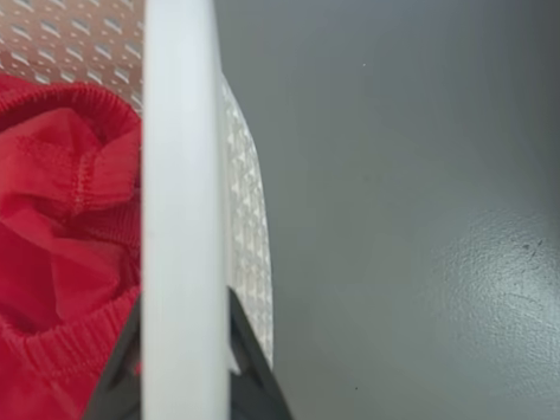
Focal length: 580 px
Could you estimate how far point (190, 401) is from the camera? -> Depth: 64 millimeters.
How far does point (208, 414) sit from point (100, 10)? -> 143 millimeters
How far away from the viewer does point (113, 27) sit? -> Around 177 millimeters.
What's the z-distance of point (0, 205) from the camera? -> Depth: 161 millimeters.
Which is nearer in depth, point (208, 414) or point (36, 58)? -> The nearer one is point (208, 414).
